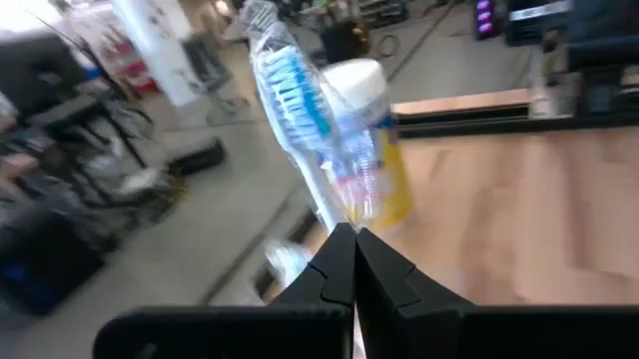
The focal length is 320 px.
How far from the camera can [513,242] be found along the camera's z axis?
0.363m

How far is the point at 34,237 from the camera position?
202.0 centimetres

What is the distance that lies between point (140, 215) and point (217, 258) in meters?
1.360

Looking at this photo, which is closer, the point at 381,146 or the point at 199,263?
the point at 381,146

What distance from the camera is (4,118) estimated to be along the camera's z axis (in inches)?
90.35

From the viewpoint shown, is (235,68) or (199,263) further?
(235,68)

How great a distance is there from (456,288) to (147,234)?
278.2 cm

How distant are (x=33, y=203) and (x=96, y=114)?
925 millimetres

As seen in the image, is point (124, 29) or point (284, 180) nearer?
point (284, 180)

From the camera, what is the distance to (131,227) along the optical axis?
2.826 m

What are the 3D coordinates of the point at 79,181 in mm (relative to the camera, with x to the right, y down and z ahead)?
(-2183, -6, 2877)

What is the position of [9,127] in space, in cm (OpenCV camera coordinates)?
(-228.8, -40.7, 234.4)

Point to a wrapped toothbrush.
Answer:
(299, 100)

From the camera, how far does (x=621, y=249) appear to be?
316 millimetres

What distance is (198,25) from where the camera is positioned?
4.512 meters

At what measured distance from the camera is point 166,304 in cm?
183.3

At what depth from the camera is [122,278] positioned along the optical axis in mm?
2204

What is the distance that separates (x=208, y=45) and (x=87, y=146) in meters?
2.252
